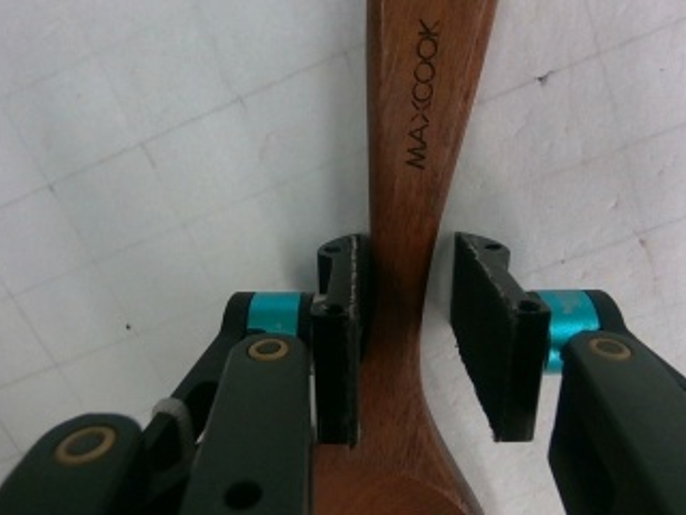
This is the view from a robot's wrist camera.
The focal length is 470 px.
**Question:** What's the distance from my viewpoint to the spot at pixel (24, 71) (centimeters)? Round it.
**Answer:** 10 centimetres

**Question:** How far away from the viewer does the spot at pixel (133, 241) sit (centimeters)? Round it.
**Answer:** 11 centimetres

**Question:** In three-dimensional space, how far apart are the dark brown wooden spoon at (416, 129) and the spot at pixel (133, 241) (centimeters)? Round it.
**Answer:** 7 centimetres

